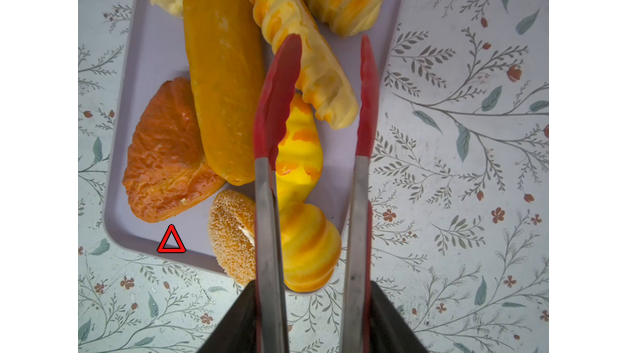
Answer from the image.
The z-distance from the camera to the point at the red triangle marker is 0.246 m.
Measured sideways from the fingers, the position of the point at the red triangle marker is 0.165 m left.
